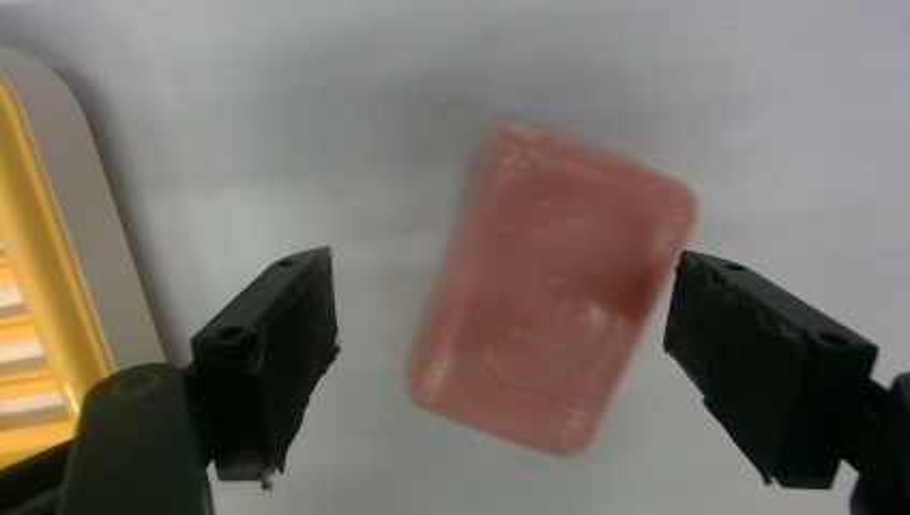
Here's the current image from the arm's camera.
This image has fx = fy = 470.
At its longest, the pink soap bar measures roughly eight centimetres.
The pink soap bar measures five centimetres across.
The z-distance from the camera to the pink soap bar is eleven centimetres.
